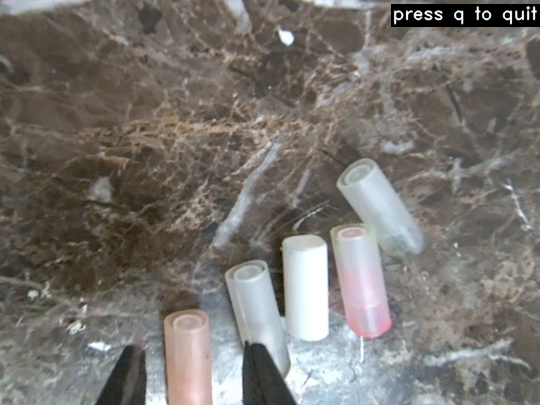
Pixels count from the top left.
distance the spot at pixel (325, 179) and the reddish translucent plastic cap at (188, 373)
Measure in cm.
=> That's roughly 8.1 centimetres.
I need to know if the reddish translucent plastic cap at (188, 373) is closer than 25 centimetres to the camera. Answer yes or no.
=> Yes.
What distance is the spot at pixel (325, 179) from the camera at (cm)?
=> The spot at pixel (325, 179) sits about 14.3 centimetres away.
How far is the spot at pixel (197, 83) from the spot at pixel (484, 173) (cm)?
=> Straight line: 13.1 centimetres.
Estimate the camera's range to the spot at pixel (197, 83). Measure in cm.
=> Roughly 11.6 centimetres from the viewpoint.
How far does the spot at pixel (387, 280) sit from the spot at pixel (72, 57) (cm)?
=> It's about 14.4 centimetres.
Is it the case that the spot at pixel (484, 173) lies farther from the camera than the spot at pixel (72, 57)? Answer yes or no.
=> Yes.
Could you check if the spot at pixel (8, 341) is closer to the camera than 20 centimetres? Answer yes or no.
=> Yes.
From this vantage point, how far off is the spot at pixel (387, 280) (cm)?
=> About 16.2 centimetres.
